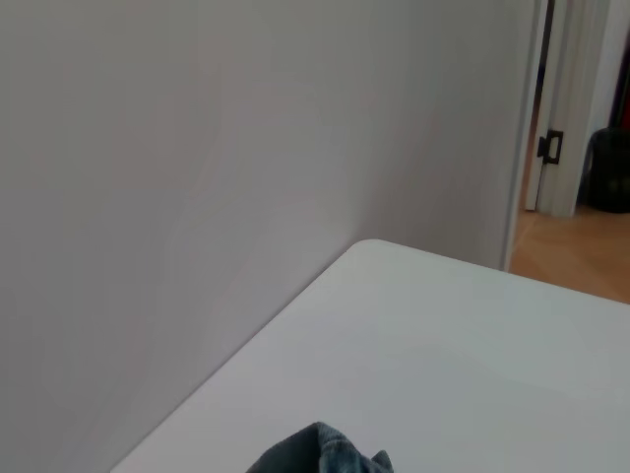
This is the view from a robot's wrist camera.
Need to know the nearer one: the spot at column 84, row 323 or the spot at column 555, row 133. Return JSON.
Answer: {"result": "spot at column 84, row 323"}
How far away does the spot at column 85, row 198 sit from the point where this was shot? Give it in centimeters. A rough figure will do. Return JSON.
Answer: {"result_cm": 39}
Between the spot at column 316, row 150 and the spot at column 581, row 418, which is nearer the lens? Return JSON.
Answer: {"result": "spot at column 581, row 418"}
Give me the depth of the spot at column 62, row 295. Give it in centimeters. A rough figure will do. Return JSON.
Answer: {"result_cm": 40}
